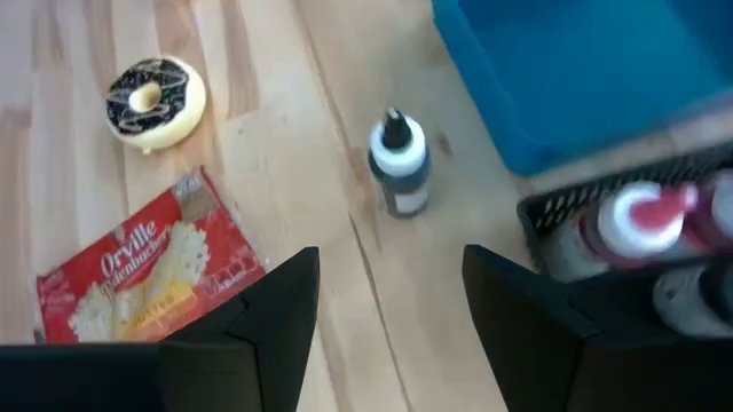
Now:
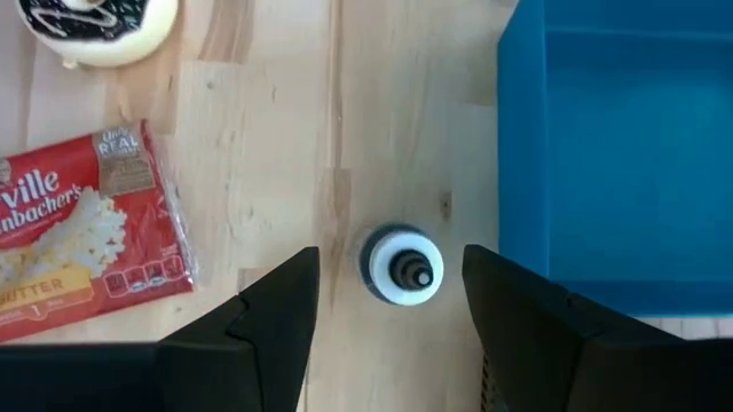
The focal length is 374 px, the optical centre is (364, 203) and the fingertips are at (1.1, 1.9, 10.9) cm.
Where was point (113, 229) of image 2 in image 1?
[199, 245]
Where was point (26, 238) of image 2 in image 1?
[142, 274]
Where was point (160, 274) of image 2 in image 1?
[240, 269]
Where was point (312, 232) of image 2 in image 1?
[345, 202]
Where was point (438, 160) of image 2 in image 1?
[424, 115]
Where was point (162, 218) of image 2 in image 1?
[230, 227]
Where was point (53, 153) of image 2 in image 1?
[148, 209]
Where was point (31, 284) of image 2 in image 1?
[152, 305]
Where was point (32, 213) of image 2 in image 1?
[143, 256]
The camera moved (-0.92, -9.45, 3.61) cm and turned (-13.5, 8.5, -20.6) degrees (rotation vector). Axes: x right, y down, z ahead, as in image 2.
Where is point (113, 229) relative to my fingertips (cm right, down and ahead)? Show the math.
Match in image 1: (199, 245)
Lens distortion: small
Without the rotation = (199, 245) rotated by (13.5, -8.5, 20.6) degrees = (136, 80)
Disparity in y = 80 - 229 = -149 px
Pixels from centre = 80 - 203 = -123 px
Depth = (focal length * move down - pixels from centre * move ahead) / disparity = (374 * (-9.45) - (-123) * 3.61) / (-149) = (-3534.3 - (-444.03)) / (-149) = -3090.27 / (-149) = 20.7 cm
Right of the camera ~ -14.1 cm
Down from the camera ~ 1.5 cm
Offset = (right, down, depth) - fingertips = (-14.1, 1.5, 20.7) - (1.1, 1.9, 10.9) = (-15.2, -0.4, 9.8) cm
Would closing now pinch that exact spot? no
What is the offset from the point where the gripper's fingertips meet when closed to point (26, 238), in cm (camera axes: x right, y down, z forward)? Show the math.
Match in image 1: (142, 274)
Lens distortion: small
Without the rotation = (142, 274) rotated by (13.5, -8.5, 20.6) degrees = (61, 87)
Disparity in y = 87 - 238 = -151 px
Pixels from centre = 87 - 203 = -116 px
Depth = (focal length * move down - pixels from centre * move ahead) / disparity = (374 * (-9.45) - (-116) * 3.61) / (-151) = (-3534.3 - (-418.76)) / (-151) = -3115.54 / (-151) = 20.6 cm
Right of the camera ~ -18.9 cm
Down from the camera ~ 2.0 cm
Offset = (right, down, depth) - fingertips = (-18.9, 2.0, 20.6) - (1.1, 1.9, 10.9) = (-20.0, 0.1, 9.7) cm
Would closing now pinch that exact spot? no
